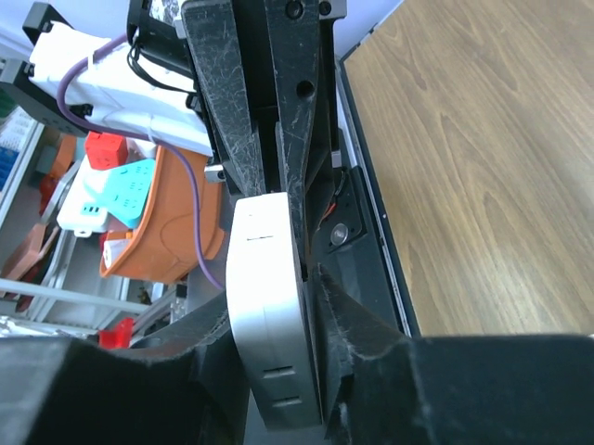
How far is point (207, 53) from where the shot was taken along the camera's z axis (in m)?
0.157

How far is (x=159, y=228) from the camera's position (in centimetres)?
69.0

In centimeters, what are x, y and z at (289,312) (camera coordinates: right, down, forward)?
(-0.2, 2.2, 9.2)

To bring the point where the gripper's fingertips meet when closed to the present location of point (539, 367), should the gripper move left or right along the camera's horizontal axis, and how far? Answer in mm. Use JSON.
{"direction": "right", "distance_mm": 27}

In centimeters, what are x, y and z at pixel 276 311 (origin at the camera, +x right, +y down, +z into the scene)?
(-0.6, 2.1, 9.1)

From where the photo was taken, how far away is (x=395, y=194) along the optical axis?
17.39 inches

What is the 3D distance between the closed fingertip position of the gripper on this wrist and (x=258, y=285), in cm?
5.7

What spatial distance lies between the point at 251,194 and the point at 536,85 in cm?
33.3

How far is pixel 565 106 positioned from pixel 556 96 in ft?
0.048

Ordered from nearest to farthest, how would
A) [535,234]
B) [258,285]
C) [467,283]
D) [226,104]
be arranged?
1. [258,285]
2. [226,104]
3. [535,234]
4. [467,283]

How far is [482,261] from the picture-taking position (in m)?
0.334

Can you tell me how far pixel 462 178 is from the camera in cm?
37.7

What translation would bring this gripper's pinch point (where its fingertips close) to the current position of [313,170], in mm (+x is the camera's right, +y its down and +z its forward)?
(12, -46, 27)

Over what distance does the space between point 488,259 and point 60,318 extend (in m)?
2.611

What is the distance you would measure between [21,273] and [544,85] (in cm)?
246.0

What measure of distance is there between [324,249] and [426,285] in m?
0.165

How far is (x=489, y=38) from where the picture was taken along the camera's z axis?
0.405 m

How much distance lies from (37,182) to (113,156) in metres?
2.076

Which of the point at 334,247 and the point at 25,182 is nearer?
the point at 334,247

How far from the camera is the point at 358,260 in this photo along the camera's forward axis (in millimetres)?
453

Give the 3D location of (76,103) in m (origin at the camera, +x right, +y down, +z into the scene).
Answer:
(-0.233, -0.128, 0.381)

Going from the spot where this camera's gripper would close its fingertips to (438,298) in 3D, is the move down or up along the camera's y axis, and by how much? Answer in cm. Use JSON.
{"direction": "down", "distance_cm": 5.2}

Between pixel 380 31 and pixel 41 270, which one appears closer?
pixel 380 31

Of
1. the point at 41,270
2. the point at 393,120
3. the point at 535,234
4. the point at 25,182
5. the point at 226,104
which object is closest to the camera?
the point at 226,104

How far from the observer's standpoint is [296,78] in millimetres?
158

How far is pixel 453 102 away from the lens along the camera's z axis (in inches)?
16.37

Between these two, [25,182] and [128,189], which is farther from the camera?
[25,182]
